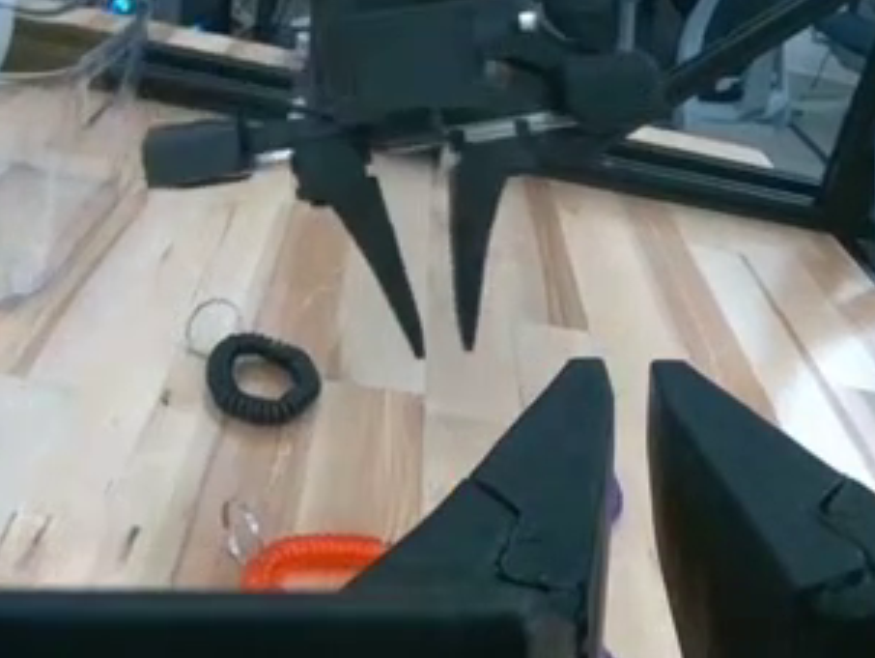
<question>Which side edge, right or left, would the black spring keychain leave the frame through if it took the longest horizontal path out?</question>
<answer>Right.</answer>
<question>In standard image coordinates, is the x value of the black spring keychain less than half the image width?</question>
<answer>Yes.</answer>
